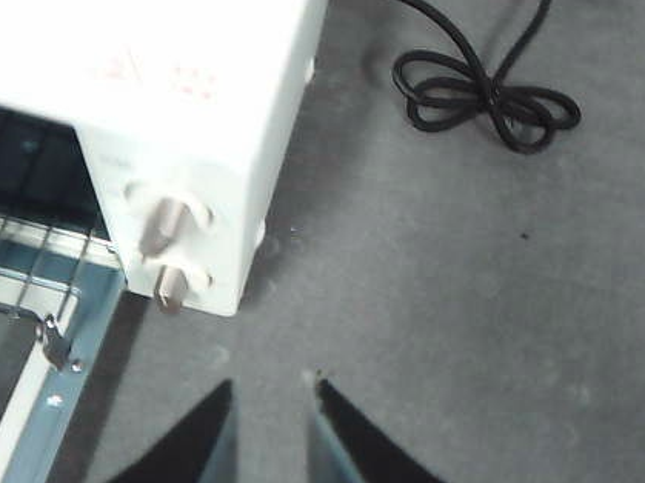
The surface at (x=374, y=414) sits 41.7 cm from the camera.
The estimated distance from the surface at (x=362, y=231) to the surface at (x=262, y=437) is 15.1 cm.
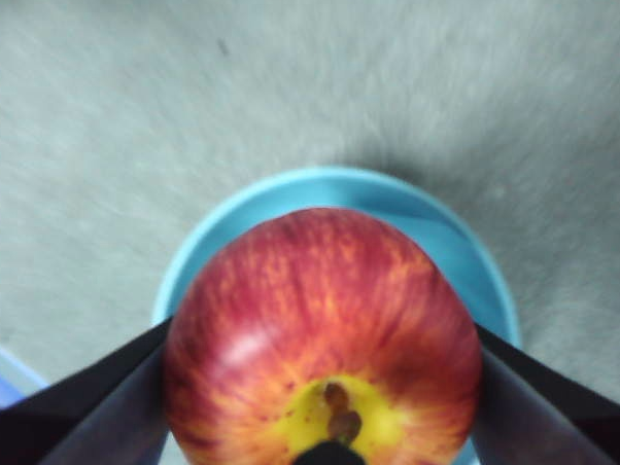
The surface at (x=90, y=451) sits 8.1 cm from the camera.
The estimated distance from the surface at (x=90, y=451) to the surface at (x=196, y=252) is 8.5 cm.
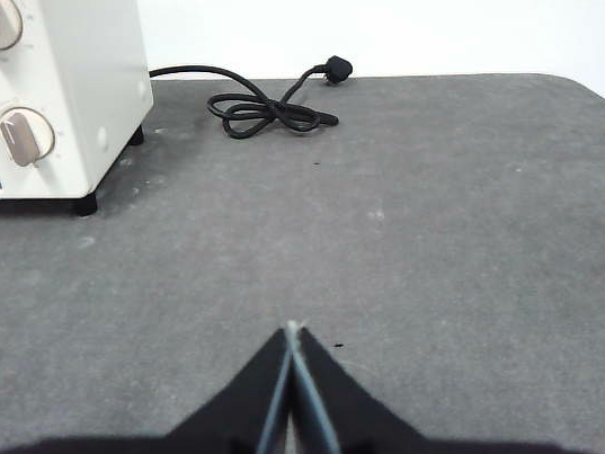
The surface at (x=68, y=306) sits 31.5 cm from the camera.
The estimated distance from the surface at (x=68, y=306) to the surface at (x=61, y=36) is 17.4 cm.
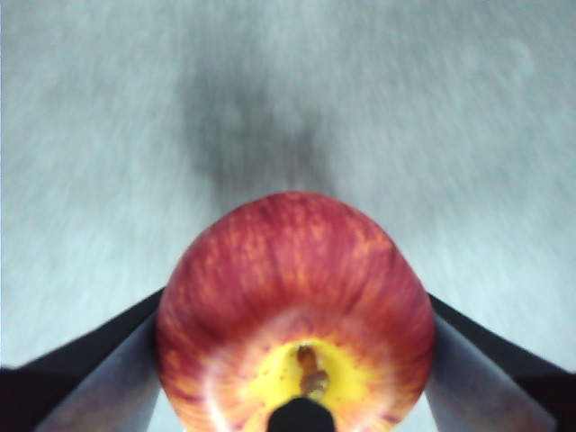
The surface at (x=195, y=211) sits 16.0 cm from the camera.
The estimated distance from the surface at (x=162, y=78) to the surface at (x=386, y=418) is 13.1 cm.
